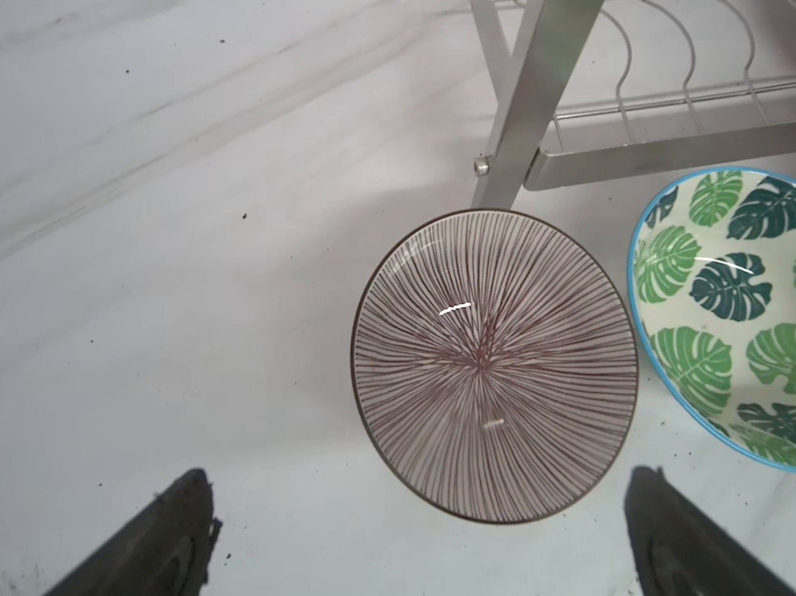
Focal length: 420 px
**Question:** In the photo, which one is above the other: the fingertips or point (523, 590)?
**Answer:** the fingertips

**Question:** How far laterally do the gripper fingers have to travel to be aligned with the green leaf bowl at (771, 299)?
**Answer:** 18.6 cm right

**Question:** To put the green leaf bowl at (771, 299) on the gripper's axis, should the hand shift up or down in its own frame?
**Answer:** down

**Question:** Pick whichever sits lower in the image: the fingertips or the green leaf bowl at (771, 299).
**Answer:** the fingertips

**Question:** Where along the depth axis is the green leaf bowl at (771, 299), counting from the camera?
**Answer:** 22.0 cm

